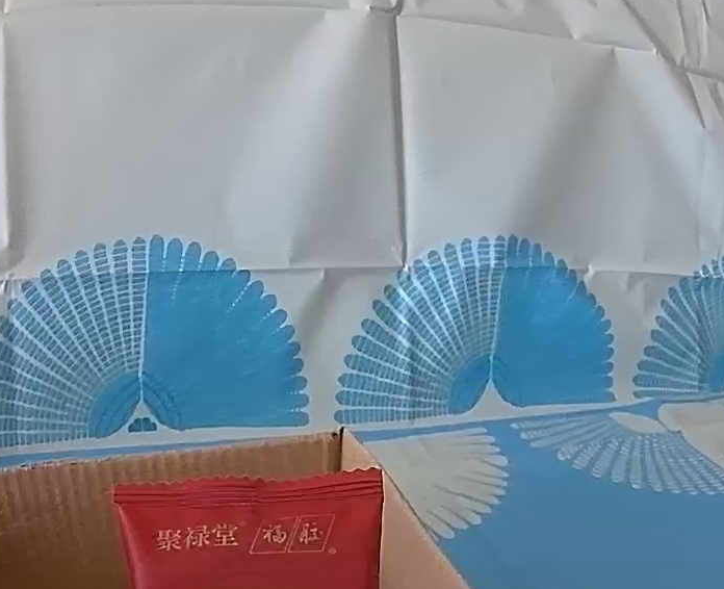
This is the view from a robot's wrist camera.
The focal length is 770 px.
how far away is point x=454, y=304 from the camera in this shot 66.5 centimeters
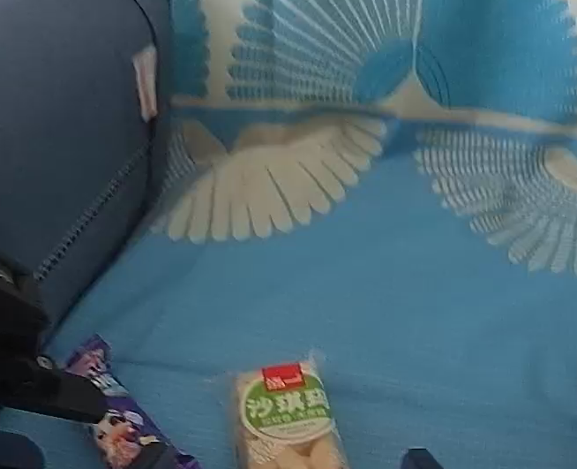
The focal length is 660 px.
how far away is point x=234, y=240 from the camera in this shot 42.1 centimeters
